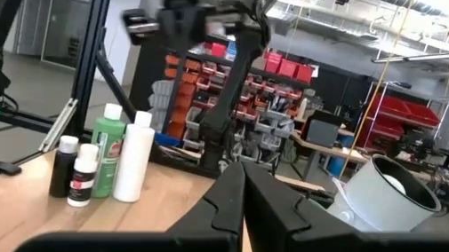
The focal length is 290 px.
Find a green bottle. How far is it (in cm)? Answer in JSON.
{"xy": [109, 126], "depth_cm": 47.9}
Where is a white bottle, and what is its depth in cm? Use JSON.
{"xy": [139, 134], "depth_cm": 49.3}
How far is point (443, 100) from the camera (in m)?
4.502
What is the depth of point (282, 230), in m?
0.062
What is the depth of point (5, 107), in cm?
76.9
